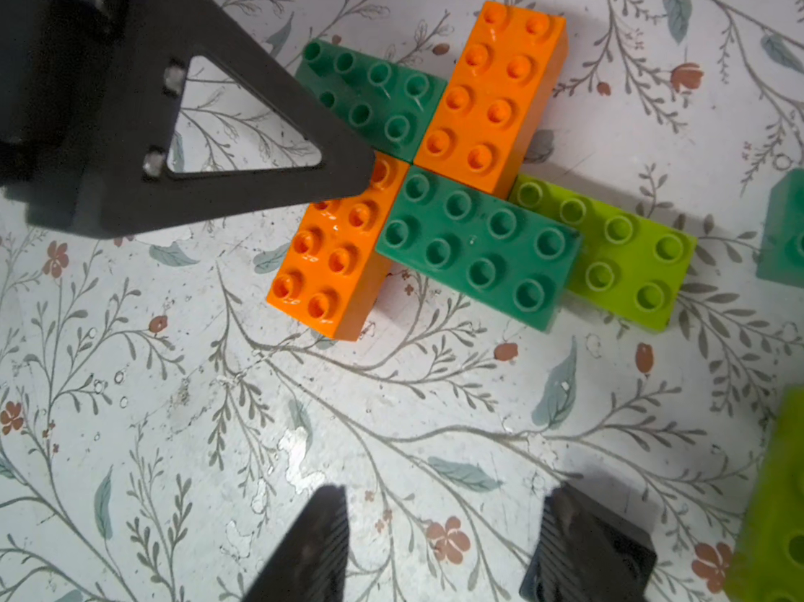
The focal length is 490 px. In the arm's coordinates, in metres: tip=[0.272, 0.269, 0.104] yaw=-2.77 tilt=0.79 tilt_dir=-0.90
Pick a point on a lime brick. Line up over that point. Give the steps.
Lime brick: at (631, 261)
Spot straight below the gripper: (516, 462)
Error right in the picture ≈ 0.044 m
Error up in the picture ≈ 0.061 m
Picture right, in the arm's axes = (cos(yaw), sin(yaw)) = (cos(-2.77), sin(-2.77)) = (-0.932, -0.363)
Picture up, in the arm's axes = (-sin(yaw), cos(yaw)) = (0.363, -0.932)
Move = error right × picture right + error up × picture up = 0.044 × (-0.932, -0.363) + 0.061 × (0.363, -0.932) = (-0.019, -0.073) m
New position = tip + move = (0.272, 0.269) + (-0.019, -0.073) = (0.253, 0.196) m
Distance to move = √((-0.019)² + (-0.073)²) = 0.075 m
Already lined up (within 0.02 m)? 0.075 ≥ 0.02, so no
